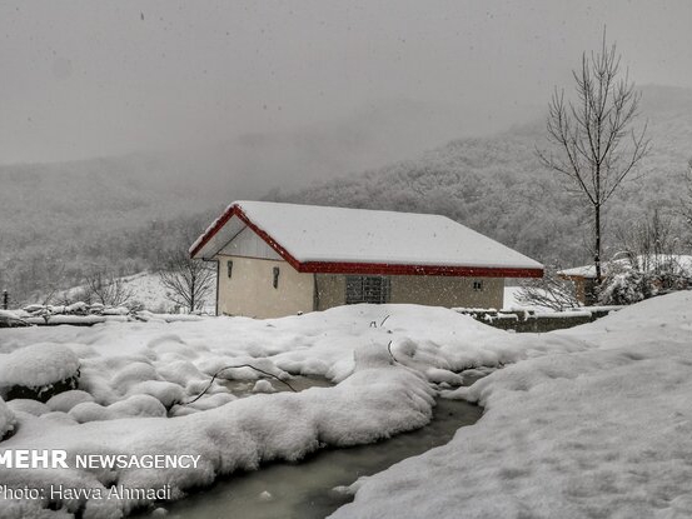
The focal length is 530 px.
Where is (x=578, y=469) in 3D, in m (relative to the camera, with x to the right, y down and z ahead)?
(1.44, 1.30, 3.23)

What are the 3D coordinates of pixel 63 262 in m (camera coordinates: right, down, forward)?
(-35.06, 0.32, 65.68)

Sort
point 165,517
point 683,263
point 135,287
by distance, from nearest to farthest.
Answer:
point 165,517, point 683,263, point 135,287

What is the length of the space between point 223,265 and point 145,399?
52.6 ft

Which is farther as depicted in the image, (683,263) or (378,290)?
(683,263)

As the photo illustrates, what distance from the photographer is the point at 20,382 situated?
14.0ft

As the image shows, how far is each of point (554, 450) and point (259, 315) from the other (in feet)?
47.9

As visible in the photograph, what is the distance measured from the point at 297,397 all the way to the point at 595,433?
230 centimetres

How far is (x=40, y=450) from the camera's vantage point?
3217 mm

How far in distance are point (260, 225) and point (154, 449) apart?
12768 millimetres

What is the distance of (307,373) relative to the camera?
619cm

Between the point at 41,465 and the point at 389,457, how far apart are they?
2.21 metres

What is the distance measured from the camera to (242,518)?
291 centimetres

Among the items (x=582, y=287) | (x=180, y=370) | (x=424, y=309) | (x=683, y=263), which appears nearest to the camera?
(x=180, y=370)

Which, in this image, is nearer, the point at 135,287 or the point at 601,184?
the point at 601,184

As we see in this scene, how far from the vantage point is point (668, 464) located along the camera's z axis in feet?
10.7

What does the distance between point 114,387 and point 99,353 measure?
4.29 feet

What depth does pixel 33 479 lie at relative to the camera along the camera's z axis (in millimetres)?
2811

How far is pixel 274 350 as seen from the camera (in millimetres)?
7004

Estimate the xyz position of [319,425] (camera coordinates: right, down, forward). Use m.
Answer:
(-0.20, 1.29, 4.08)

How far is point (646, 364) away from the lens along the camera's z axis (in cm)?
578

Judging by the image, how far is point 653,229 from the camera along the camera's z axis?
1867 centimetres

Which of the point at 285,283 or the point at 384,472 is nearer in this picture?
the point at 384,472
